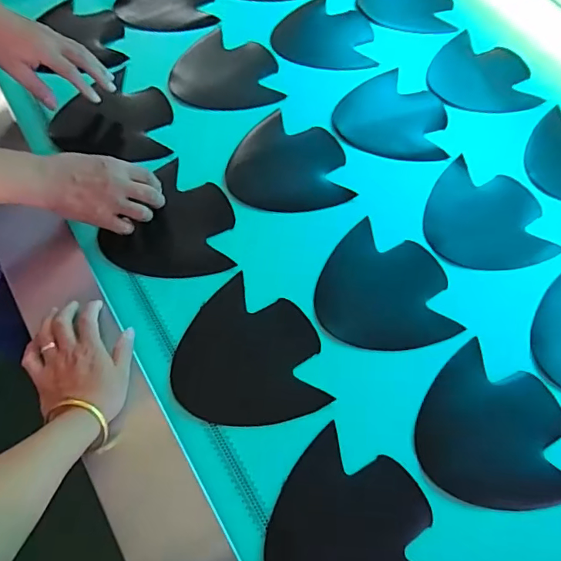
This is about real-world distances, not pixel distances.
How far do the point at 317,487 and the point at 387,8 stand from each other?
0.877 meters

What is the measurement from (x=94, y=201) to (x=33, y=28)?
28.5 cm

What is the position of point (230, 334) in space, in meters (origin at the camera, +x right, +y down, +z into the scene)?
(-0.063, 0.068, 0.613)

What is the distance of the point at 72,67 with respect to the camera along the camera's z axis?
69.1 centimetres

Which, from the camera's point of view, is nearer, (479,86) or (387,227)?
(387,227)

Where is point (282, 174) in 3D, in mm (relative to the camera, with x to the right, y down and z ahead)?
(3, -162, 736)

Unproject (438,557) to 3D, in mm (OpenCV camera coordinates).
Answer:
(168, 295, 512)

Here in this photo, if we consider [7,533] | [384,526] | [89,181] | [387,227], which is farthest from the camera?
[387,227]

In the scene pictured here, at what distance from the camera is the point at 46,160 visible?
0.571 metres

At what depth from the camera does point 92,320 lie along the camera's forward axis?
0.547 metres

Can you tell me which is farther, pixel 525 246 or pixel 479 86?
pixel 479 86

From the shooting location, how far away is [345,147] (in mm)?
763

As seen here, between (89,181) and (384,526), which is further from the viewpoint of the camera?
(89,181)

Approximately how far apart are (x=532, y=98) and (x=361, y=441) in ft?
2.216

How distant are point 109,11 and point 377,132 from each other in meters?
0.550

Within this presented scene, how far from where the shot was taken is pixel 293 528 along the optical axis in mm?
518

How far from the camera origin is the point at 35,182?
1.870ft

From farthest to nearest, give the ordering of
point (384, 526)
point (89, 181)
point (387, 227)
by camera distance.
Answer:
point (387, 227), point (89, 181), point (384, 526)

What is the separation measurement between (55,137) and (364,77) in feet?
1.708

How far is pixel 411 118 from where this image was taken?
2.629 feet

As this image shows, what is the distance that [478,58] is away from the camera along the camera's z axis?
878 mm

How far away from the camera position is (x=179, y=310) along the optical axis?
0.621 metres

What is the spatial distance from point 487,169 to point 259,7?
523 millimetres
